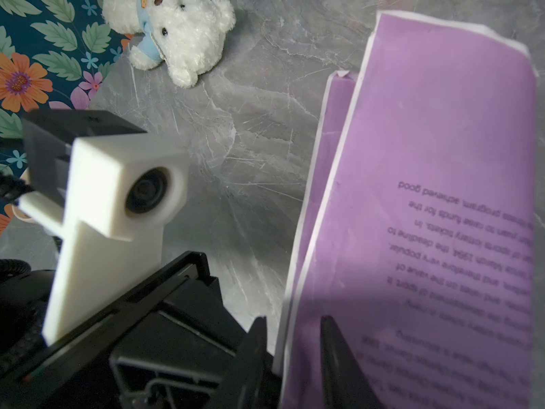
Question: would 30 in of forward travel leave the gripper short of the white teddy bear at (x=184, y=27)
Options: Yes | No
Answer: No

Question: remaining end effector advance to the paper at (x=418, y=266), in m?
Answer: 0.015 m

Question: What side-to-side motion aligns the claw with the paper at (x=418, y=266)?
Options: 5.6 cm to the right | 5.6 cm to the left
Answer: 5.6 cm to the right

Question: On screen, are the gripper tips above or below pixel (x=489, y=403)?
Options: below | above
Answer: above

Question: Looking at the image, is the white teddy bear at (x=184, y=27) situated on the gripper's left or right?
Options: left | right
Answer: left

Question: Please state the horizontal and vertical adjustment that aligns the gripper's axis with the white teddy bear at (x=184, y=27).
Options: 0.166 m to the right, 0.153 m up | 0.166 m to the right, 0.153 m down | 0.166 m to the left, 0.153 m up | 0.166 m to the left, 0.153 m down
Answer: 0.166 m to the left, 0.153 m up

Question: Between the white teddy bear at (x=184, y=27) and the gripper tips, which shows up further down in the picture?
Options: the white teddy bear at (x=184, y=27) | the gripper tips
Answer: the gripper tips

